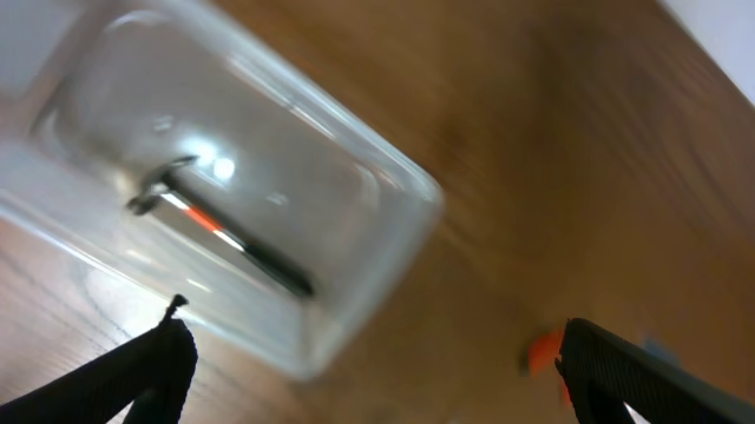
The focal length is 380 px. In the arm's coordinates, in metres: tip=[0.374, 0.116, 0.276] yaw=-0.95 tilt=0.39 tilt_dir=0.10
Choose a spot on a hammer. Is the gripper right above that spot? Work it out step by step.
Hammer: pixel (161, 187)
Spot straight below the gripper: (316, 217)
Gap right in the picture ≈ -0.140 m
Gap up in the picture ≈ 0.029 m
Picture right, in the arm's axes = (cos(yaw), sin(yaw)) = (cos(-0.95), sin(-0.95)) = (0.582, -0.813)
Picture up, in the arm's axes = (-sin(yaw), cos(yaw)) = (0.813, 0.582)
Move = gap right × picture right + gap up × picture up = -0.140 × (0.582, -0.813) + 0.029 × (0.813, 0.582) = (-0.058, 0.131) m
Target = tip + move = (0.374, 0.116) + (-0.058, 0.131) = (0.316, 0.247) m
Length of the move = √((-0.058)² + 0.131²) = 0.143 m
Lined up (within 0.02 m)? 0.143 ≥ 0.02, so no
